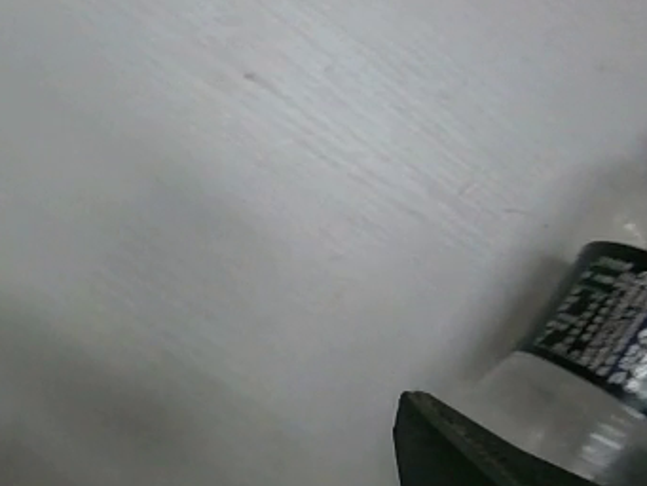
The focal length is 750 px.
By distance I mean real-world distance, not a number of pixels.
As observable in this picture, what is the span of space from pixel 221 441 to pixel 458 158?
122mm

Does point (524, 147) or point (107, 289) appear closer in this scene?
point (107, 289)

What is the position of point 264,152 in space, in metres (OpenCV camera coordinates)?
(-0.019, -0.029, 0.244)

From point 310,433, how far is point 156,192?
0.312 feet

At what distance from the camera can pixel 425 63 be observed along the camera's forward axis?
10.02 inches

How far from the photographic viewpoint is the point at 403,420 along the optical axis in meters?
0.15

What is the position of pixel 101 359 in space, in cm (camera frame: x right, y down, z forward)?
(-7.2, 3.8, 23.3)

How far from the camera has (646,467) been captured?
0.21 m

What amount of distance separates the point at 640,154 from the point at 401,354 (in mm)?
105

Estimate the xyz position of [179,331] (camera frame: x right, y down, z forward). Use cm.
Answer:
(-4.7, 2.9, 23.8)

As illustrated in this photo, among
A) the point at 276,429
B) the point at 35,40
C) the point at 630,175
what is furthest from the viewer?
the point at 630,175

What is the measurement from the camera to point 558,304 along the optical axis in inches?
9.20

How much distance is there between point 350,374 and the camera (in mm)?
252

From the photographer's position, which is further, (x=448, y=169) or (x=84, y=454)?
(x=448, y=169)

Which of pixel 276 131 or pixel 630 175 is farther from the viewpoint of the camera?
pixel 630 175

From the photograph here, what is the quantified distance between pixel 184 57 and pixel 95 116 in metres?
0.03

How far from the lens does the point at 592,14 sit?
26.7 cm

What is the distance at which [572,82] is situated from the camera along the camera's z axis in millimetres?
266

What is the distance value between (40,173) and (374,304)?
11.6cm

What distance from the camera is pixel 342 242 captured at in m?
0.25

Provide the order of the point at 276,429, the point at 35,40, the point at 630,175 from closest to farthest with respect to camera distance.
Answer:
the point at 35,40, the point at 276,429, the point at 630,175

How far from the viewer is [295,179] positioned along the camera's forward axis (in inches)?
9.68

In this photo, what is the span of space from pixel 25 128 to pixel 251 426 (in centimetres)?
12.1
